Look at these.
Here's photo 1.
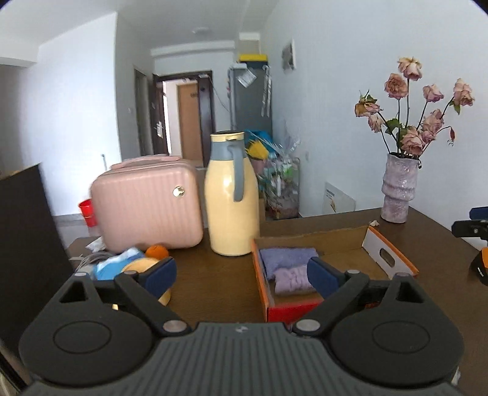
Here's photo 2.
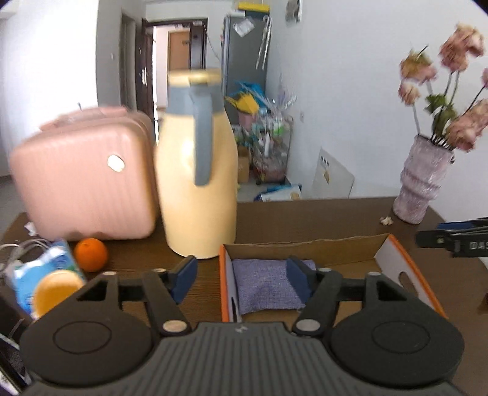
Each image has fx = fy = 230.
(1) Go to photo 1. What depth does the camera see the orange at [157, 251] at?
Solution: 537mm.
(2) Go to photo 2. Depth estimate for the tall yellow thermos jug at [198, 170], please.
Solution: 283mm.
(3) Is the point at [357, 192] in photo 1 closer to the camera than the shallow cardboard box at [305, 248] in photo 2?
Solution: Nope.
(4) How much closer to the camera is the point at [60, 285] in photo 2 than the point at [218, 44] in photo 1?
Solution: 3373mm.
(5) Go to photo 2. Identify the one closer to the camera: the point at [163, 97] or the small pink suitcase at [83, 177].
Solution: The small pink suitcase at [83, 177].
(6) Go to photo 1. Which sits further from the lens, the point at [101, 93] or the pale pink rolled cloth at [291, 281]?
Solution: The point at [101, 93].
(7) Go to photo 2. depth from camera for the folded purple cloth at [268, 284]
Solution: 321mm.
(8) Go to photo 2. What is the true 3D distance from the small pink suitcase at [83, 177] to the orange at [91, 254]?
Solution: 136mm.
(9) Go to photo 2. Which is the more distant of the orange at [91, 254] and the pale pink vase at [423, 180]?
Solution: The pale pink vase.
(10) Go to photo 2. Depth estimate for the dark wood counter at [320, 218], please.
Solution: 531mm.
